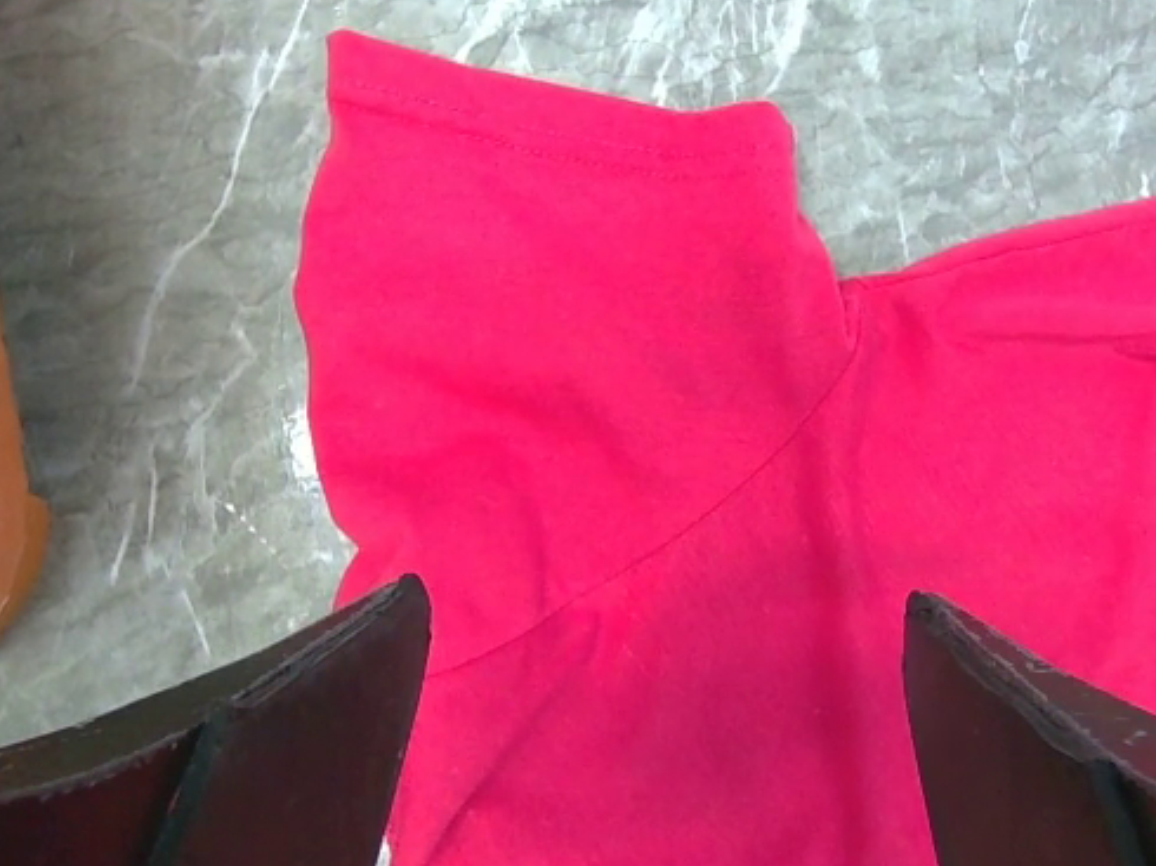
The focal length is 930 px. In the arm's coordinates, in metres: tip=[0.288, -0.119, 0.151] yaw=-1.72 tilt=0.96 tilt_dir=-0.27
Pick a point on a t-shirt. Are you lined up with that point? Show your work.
T-shirt: at (668, 458)
Spot straight below the gripper: (613, 585)
Error right in the picture ≈ 0.016 m
Error up in the picture ≈ 0.039 m
Picture right, in the arm's axes = (cos(yaw), sin(yaw)) = (cos(-1.72), sin(-1.72)) = (-0.149, -0.989)
Picture up, in the arm's axes = (-sin(yaw), cos(yaw)) = (0.989, -0.149)
Move = error right × picture right + error up × picture up = 0.016 × (-0.149, -0.989) + 0.039 × (0.989, -0.149) = (0.036, -0.022) m
New position = tip + move = (0.288, -0.119) + (0.036, -0.022) = (0.324, -0.141) m
Distance to move = √(0.036² + (-0.022)²) = 0.042 m
Lined up (within 0.02 m)? 0.042 ≥ 0.02, so no
